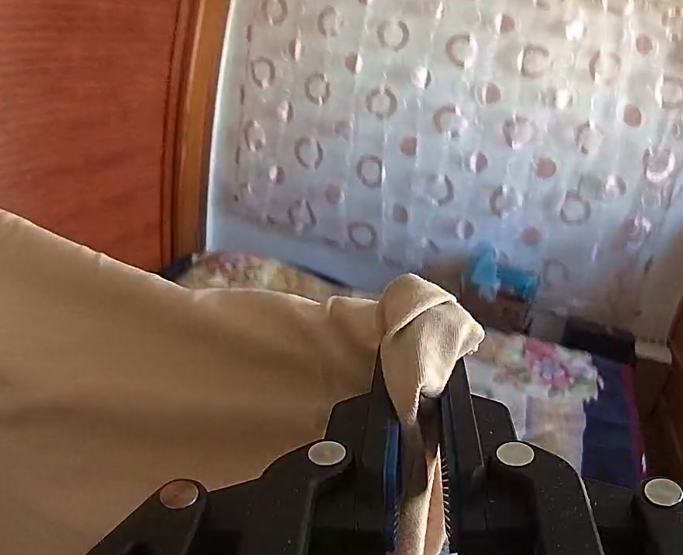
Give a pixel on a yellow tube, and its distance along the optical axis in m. Not in the image.
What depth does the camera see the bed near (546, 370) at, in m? 1.30
